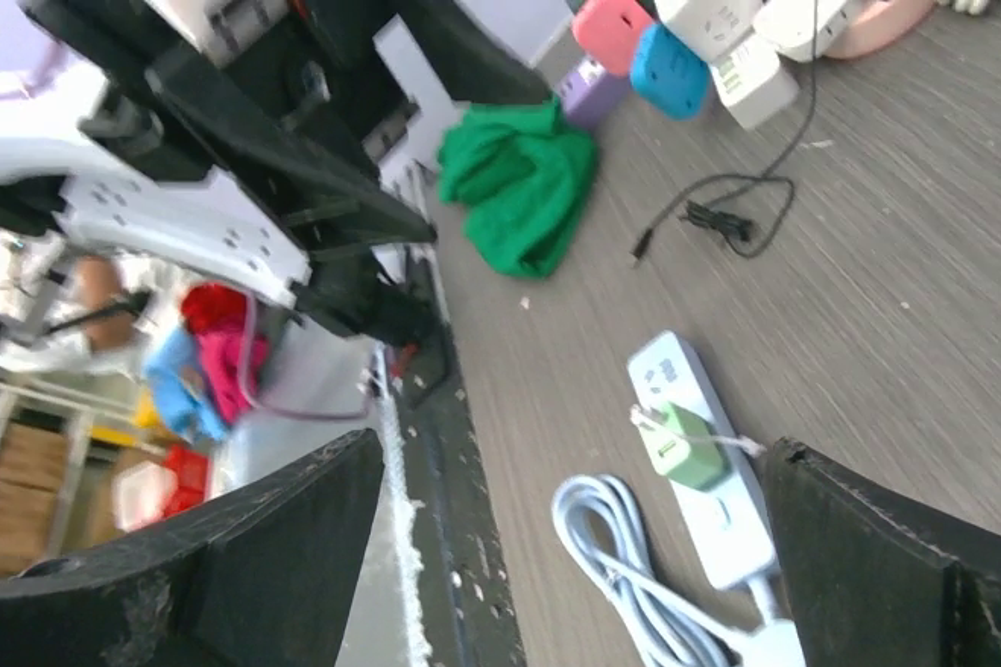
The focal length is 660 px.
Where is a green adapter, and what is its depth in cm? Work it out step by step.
Pixel: (687, 456)
Endpoints: (661, 405), (703, 489)
Size in pixels = sqrt((703 - 661)**2 + (489 - 405)**2) = 94 px
Actual size ~ 5.4 cm
Distance from the camera = focal length * actual size / size in pixels = 660 * 5.4 / 94 = 37.9 cm
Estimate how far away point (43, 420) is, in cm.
373.5
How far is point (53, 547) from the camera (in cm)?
331.3
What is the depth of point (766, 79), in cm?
46.7
